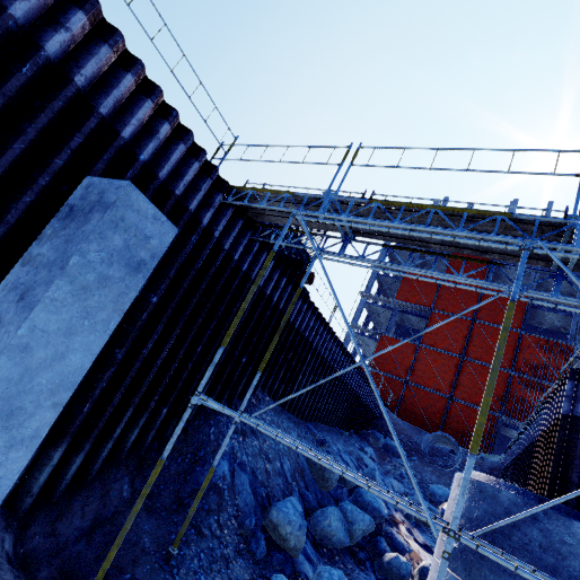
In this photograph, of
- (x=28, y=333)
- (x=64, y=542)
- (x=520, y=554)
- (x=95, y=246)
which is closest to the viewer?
(x=28, y=333)

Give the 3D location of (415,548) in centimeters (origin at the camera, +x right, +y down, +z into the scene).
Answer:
(433, 893, 1281)

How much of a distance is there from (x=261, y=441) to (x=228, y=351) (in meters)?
2.89

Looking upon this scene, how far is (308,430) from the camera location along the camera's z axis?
15.1 m

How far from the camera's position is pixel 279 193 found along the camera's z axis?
7.81m

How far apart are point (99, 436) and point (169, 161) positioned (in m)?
5.75

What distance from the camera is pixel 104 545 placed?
6.54 metres

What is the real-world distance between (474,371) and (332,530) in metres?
28.1

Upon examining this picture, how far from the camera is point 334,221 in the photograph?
6.72 m

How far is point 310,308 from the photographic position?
44.8ft

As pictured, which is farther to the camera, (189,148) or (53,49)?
(189,148)

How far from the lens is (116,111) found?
6132 mm

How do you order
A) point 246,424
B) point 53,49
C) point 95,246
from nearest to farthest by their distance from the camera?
point 95,246 < point 53,49 < point 246,424

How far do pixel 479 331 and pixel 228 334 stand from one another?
1364 inches

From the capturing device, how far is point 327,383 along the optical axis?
1675 centimetres

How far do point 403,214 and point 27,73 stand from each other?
20.6 ft

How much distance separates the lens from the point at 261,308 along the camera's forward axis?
439 inches

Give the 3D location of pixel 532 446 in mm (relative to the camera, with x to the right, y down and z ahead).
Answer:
(8191, 5278, 12549)

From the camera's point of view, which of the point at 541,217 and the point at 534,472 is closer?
the point at 541,217

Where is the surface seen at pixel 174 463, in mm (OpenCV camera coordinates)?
(-2719, 4047, 8518)

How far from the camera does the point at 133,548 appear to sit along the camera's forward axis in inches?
258

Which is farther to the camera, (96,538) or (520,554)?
(96,538)

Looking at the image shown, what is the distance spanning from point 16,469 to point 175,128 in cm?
653
